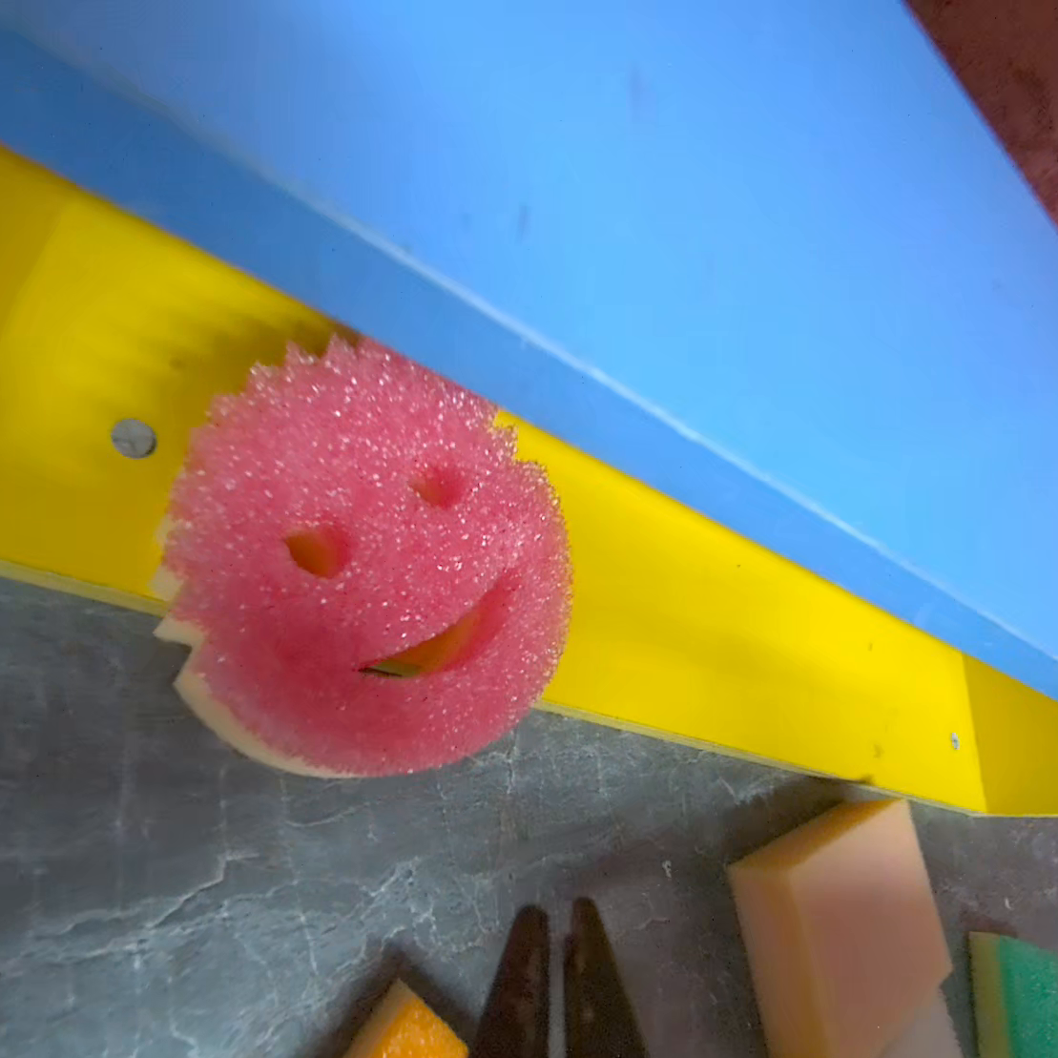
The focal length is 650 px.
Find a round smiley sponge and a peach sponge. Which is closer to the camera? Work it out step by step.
Round smiley sponge: pixel (363, 566), depth ≈ 14.6 cm
Peach sponge: pixel (838, 943), depth ≈ 24.6 cm
Compare the depths: 14.6 < 24.6
Closer to the camera: round smiley sponge
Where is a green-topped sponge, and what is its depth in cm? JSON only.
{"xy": [1030, 1031], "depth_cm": 33.5}
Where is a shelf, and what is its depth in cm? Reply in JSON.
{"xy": [739, 635], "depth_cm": 28.6}
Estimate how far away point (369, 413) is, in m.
0.157
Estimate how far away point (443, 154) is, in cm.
6.5
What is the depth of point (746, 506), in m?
0.089
